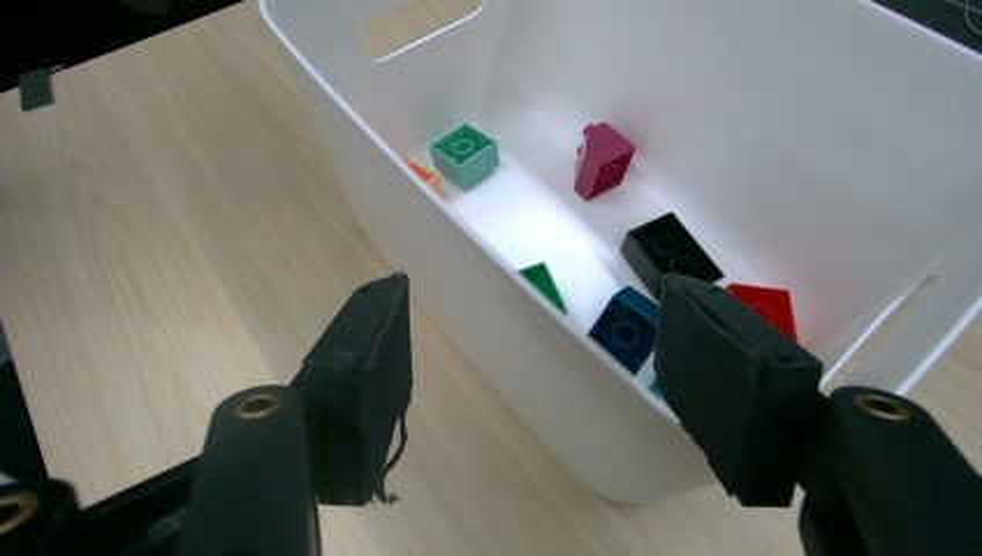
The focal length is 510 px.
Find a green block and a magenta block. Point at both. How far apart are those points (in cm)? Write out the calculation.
Green block: pixel (464, 151), depth ≈ 32.8 cm
Magenta block: pixel (605, 151), depth ≈ 30.4 cm
Gap in the image plane ≈ 8.7 cm
Depth gap = 32.8 - 30.4 = 2.4 cm
Straight-line distance = sqrt(gap in the image plane^2 + depth gap^2) = sqrt(8.7^2 + 2.4^2) = 9.0 cm
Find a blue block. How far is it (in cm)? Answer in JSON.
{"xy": [626, 327], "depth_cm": 25.9}
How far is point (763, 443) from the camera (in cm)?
7.1
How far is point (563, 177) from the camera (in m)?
0.334
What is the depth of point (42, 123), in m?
0.368
